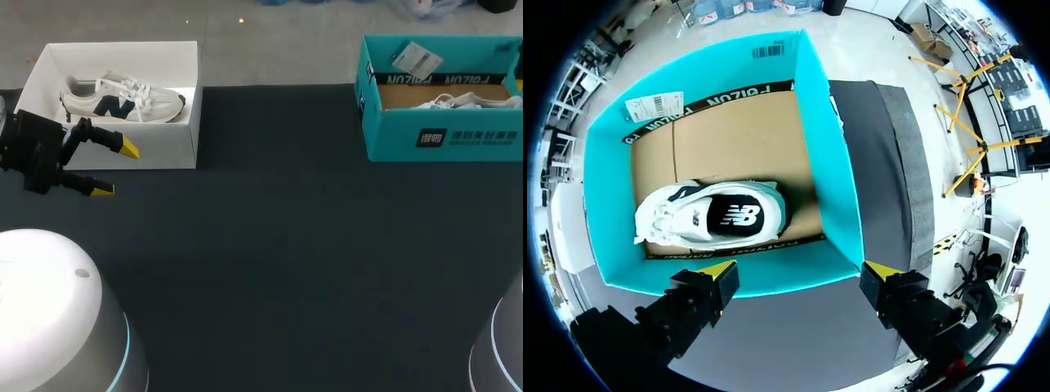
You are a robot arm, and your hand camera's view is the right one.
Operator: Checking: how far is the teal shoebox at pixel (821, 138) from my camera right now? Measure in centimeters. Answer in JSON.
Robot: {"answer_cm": 19.2}
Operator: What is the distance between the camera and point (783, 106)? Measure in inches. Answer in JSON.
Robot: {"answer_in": 10.9}
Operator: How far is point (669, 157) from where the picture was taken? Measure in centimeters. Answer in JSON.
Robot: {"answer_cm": 25.7}
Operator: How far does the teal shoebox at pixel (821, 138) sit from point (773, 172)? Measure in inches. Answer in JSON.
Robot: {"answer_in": 4.6}
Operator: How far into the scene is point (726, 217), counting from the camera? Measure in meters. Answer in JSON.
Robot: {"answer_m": 0.235}
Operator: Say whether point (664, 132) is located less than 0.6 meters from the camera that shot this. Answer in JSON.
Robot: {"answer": true}
